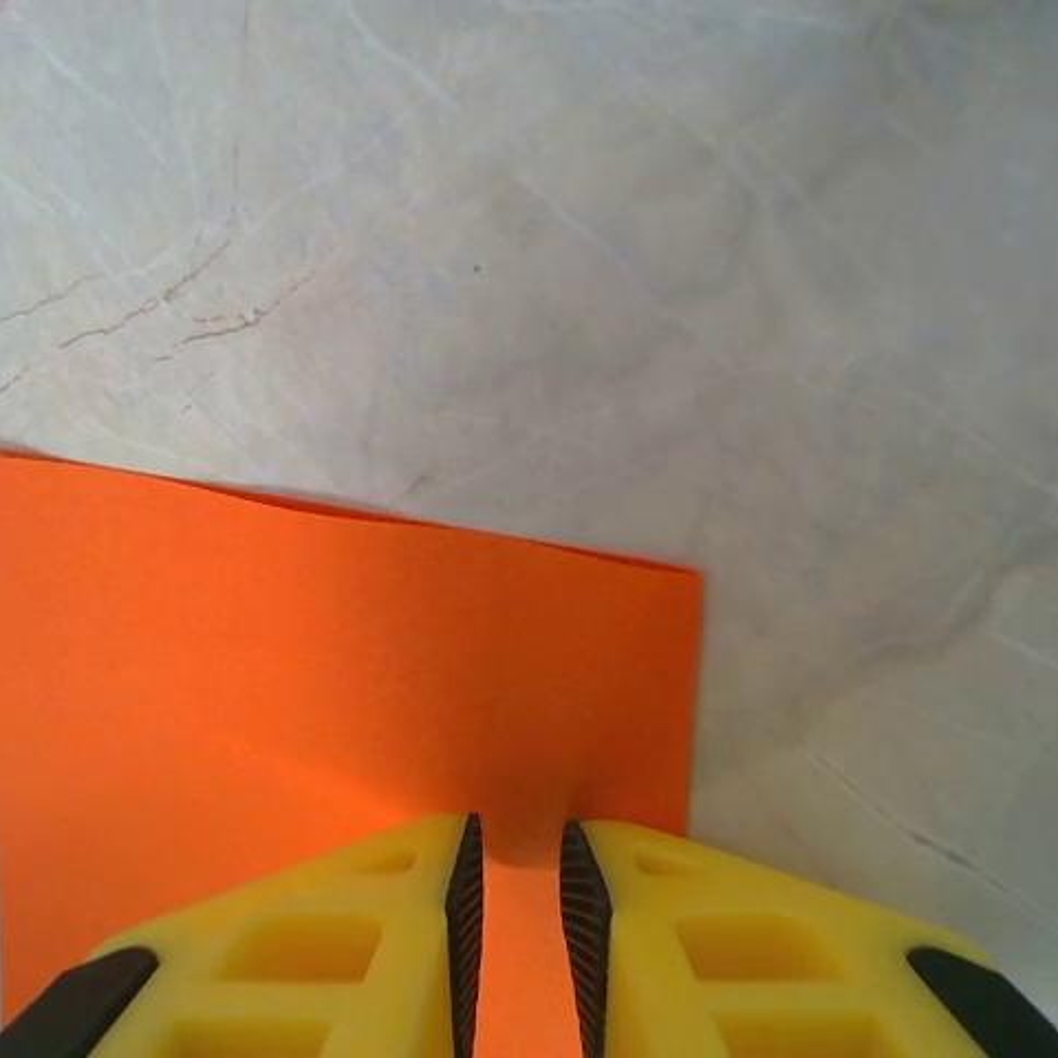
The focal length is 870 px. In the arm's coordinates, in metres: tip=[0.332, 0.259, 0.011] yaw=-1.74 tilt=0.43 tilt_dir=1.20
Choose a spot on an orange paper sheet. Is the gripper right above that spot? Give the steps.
Orange paper sheet: pixel (234, 684)
Where the gripper would land: (536, 848)
Offset right in the image ≈ -0.040 m
Offset up in the image ≈ 0.012 m
Image right, in the arm's axes = (cos(yaw), sin(yaw)) = (cos(-1.74), sin(-1.74)) = (-0.168, -0.986)
Image up, in the arm's axes = (-sin(yaw), cos(yaw)) = (0.986, -0.168)
Move = offset right × image right + offset up × image up = -0.040 × (-0.168, -0.986) + 0.012 × (0.986, -0.168) = (0.019, 0.037) m
Target = tip + move = (0.332, 0.259) + (0.019, 0.037) = (0.351, 0.296) m
Length of the move = √(0.019² + 0.037²) = 0.042 m
Lined up (within 0.02 m)? 0.042 ≥ 0.02, so no
